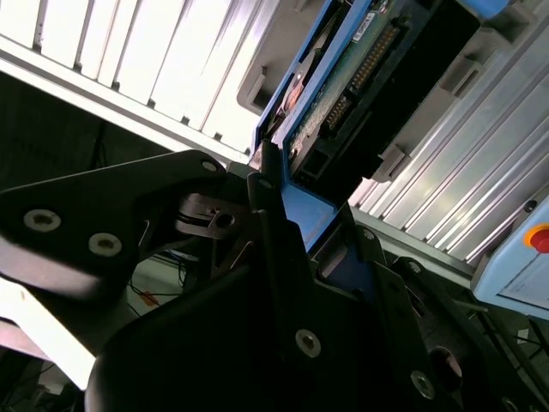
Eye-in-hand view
<question>Point (339, 331) vs point (543, 306), which is nearer the lens?</question>
<answer>point (339, 331)</answer>
<question>Kindly provide the distance between point (397, 304) and point (87, 342).</question>
<answer>7.2 cm</answer>
<question>Need to know the nearer one: point (397, 304) or point (87, 342).</question>
<answer>point (87, 342)</answer>
<question>In this picture, how far from the camera is point (287, 127)?</question>
<answer>16.3 cm</answer>
